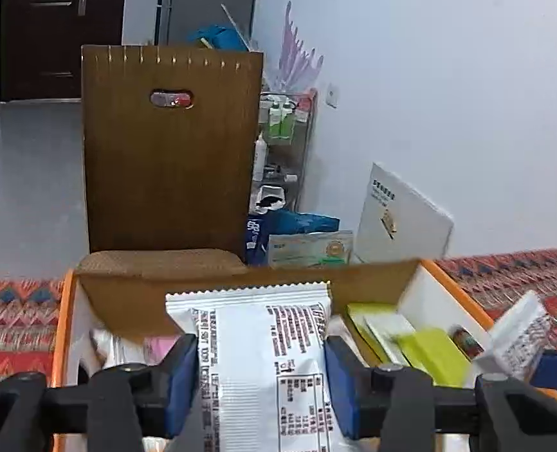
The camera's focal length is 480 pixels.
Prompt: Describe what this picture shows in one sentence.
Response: A gripper with blue and black fingers holds a white packet with printed text in front of an open box of assorted items, with a brown panel, a shelf and a pale wall behind it.

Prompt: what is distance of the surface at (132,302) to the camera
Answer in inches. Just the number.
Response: 14.9

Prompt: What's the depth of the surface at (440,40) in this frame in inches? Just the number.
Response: 45.3

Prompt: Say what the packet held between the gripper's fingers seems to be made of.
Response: It seems to be made of thin plastic film.

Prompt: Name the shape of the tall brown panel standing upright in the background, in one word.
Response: Rectangular

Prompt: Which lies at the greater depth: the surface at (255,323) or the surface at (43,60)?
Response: surface at (43,60)

